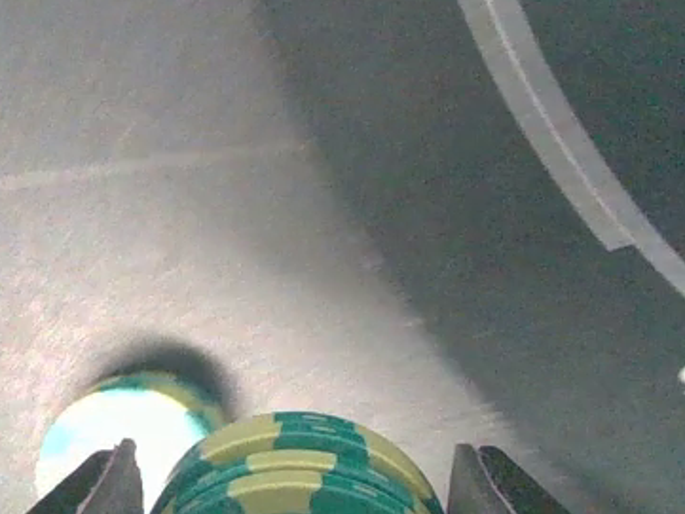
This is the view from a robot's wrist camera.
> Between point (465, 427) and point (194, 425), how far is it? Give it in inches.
My estimate is 2.4 in.
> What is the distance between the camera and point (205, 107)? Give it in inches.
Its depth is about 6.4 in.
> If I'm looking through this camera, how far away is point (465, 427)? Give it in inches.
Estimated at 6.9 in.
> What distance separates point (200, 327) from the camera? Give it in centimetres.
It's roughly 17.0 cm from the lens.
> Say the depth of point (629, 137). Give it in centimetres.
Roughly 16.4 cm.
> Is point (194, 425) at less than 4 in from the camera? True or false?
False
